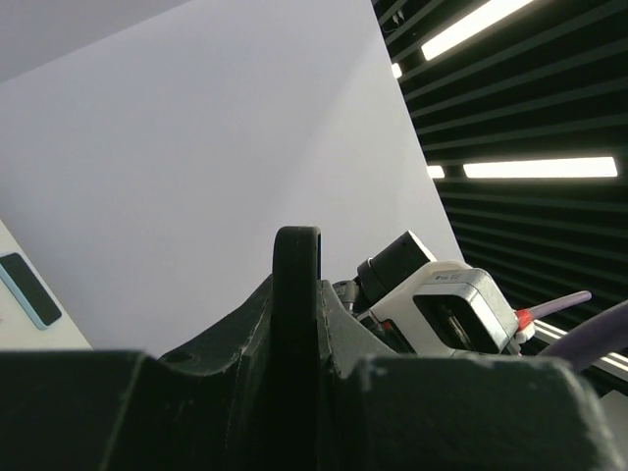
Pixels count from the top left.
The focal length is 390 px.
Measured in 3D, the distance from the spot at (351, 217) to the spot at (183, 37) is 0.568 metres.
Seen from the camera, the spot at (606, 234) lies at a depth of 2.052 metres.
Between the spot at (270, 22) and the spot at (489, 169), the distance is 2.190 metres.
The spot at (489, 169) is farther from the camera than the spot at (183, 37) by 1.796 metres.
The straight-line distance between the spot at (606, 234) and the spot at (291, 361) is 2.519 metres.
